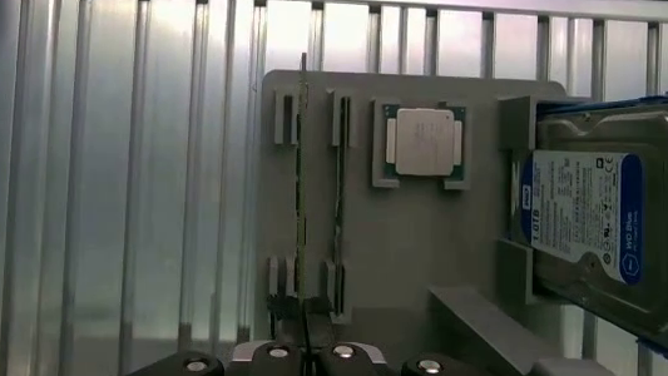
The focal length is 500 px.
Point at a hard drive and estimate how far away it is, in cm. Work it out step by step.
Pixel: (597, 217)
Edges: (595, 105), (595, 313)
Size in pixels = 313 - 105 = 208 px
Physical size ~ 10.4 cm
Distance = focal length * physical size / size in pixels = 500 * 10.4 / 208 = 25.0 cm
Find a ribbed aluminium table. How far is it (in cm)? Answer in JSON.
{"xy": [127, 196], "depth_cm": 33.3}
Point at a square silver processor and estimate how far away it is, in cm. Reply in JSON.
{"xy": [421, 141], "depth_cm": 31.8}
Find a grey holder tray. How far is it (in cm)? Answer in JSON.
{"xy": [466, 311], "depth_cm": 29.0}
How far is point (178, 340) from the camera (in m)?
0.330
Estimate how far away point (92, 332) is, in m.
0.329
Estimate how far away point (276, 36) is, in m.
0.339
